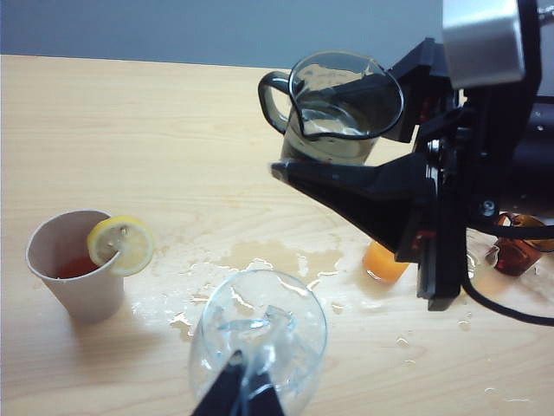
> How far left or right should I steer the arm to line up with the lemon slice (meters)? Count left as positive.
0.129
> The tan paper cup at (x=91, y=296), left or right of the fingertips, and how much (meters)? Use signs: + is left.
0.159
